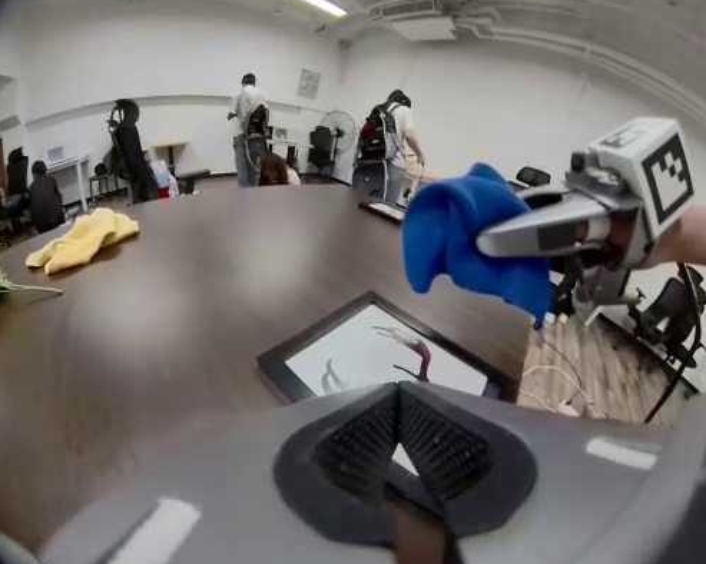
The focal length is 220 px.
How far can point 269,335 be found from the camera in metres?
0.21

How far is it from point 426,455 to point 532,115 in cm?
345.4

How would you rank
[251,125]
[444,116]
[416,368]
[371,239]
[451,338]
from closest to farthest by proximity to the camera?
[416,368], [451,338], [371,239], [251,125], [444,116]

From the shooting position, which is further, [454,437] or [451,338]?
[451,338]

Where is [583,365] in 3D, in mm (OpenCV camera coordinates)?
(1862, 723, 1097)

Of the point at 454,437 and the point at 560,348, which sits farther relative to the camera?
the point at 560,348

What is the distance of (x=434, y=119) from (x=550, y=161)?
5.846 feet

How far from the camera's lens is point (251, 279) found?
27.2 cm

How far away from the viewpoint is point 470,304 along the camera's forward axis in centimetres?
29.9

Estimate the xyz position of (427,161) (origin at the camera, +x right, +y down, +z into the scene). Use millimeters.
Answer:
(1106, -1901, 2932)

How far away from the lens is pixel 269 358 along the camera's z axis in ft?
0.57

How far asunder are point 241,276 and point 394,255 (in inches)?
10.18

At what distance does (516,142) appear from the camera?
194.9cm

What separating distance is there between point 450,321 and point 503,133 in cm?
320.4

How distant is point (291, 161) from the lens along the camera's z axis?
3550mm

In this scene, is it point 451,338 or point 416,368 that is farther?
point 451,338

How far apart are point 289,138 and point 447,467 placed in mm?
4472

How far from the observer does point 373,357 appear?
0.636 ft

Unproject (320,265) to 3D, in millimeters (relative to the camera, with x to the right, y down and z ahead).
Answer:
(-50, -25, 325)

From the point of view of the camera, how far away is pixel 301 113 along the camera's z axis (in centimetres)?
356.8

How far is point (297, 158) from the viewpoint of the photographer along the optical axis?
3.90 metres

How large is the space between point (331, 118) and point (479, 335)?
16.005 ft

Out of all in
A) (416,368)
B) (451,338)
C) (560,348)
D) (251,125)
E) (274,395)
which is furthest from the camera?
(251,125)
